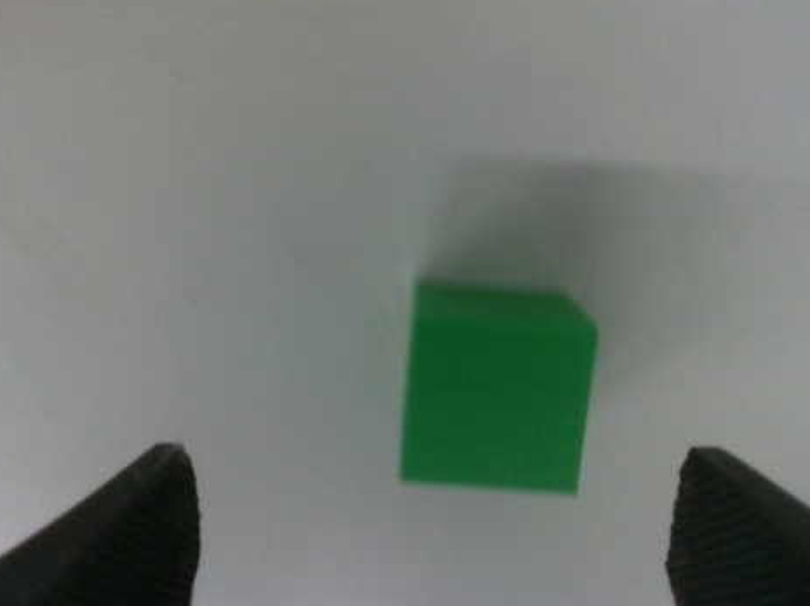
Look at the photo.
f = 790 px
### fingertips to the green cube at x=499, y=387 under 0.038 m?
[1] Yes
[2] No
[2]

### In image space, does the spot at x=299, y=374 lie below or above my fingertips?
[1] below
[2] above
[2]

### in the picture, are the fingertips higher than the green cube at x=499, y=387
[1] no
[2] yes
[1]

